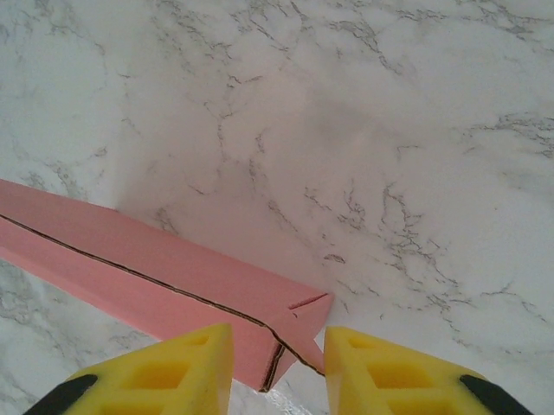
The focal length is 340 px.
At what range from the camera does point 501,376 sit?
0.204 m

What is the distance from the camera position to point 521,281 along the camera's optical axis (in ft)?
0.669

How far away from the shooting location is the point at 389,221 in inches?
8.99

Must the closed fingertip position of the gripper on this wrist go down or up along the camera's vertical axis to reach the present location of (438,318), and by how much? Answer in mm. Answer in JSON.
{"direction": "down", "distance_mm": 33}

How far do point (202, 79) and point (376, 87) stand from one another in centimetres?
13.8

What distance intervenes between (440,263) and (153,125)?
0.804 ft

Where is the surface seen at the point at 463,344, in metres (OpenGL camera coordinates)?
(0.117, -0.084, -0.211)

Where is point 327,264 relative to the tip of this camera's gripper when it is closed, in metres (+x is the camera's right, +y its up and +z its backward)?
(0.035, -0.002, -0.146)

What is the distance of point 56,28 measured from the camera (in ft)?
1.078

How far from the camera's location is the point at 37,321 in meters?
0.314

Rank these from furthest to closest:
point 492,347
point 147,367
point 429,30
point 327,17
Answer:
point 327,17 > point 429,30 > point 492,347 > point 147,367

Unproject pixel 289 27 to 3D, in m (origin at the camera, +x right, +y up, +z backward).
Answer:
(0.010, 0.139, -0.257)

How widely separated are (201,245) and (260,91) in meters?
0.129

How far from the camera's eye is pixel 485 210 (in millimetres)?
212

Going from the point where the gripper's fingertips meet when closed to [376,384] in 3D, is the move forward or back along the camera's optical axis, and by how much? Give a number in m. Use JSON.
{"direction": "back", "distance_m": 0.022}

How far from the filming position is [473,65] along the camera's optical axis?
218mm

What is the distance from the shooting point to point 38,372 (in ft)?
1.019

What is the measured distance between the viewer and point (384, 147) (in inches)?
9.13

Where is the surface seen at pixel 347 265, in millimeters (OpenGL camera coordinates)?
(49, -38, -235)

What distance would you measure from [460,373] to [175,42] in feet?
1.008

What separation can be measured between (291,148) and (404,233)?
0.326 ft

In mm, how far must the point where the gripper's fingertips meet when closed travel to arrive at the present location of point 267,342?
16

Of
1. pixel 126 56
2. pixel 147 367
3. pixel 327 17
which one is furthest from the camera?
pixel 126 56

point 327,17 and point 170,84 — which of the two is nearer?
point 327,17

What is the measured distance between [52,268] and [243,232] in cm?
13.5

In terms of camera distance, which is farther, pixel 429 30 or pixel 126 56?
pixel 126 56

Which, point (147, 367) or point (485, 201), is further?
point (485, 201)
